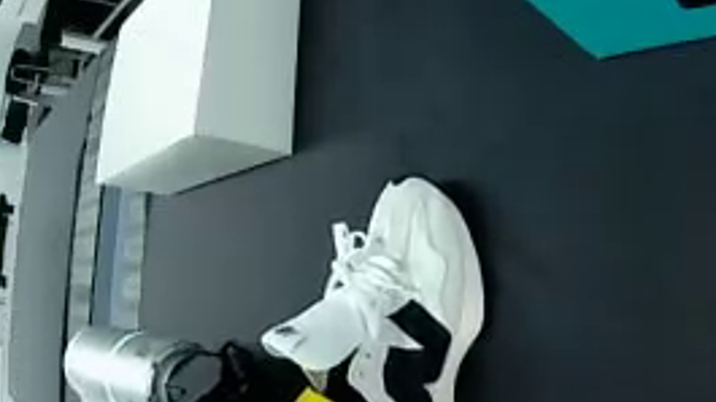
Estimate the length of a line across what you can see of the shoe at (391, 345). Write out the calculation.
Actual size ~ 15.0 cm
Edges: (282, 323), (459, 359)
Apparent size = sqrt((459 - 282)**2 + (359 - 323)**2) = 181 px
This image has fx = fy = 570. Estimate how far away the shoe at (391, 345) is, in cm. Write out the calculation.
Distance from the camera = focal length * actual size / apparent size = 570 * 15.0 / 181 = 47.2 cm
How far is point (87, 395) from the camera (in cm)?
62.8
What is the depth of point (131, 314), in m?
1.12
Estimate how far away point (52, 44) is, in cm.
319.9
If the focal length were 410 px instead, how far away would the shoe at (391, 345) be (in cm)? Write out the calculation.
Distance from the camera = focal length * actual size / apparent size = 410 * 15.0 / 181 = 34.0 cm
